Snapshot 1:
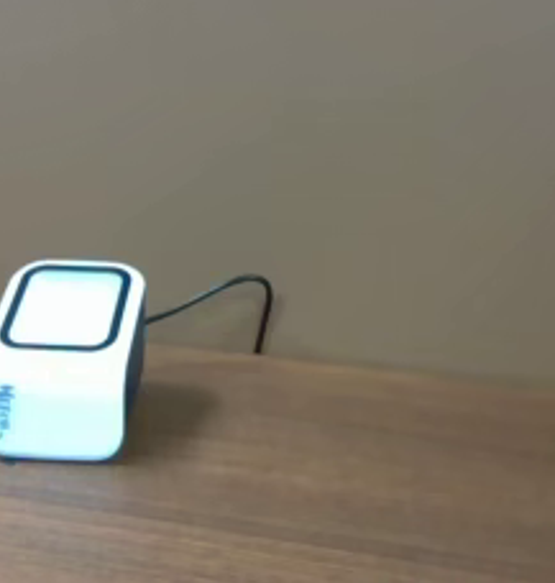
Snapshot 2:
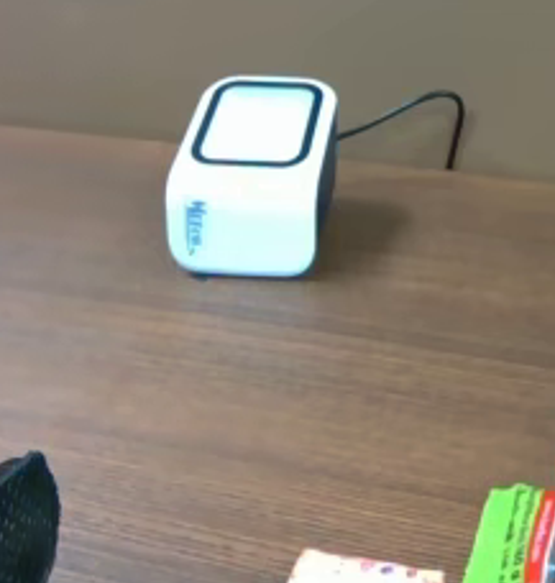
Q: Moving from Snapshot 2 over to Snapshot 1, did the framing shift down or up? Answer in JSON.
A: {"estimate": "up"}
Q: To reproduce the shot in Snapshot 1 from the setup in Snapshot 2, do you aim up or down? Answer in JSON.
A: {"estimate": "up"}
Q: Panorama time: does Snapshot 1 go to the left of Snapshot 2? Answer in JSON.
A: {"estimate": "no"}
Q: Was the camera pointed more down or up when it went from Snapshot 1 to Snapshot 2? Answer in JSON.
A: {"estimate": "down"}
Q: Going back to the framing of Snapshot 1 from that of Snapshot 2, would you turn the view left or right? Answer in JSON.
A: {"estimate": "right"}
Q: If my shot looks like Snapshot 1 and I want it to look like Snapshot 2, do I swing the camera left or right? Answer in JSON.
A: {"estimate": "left"}
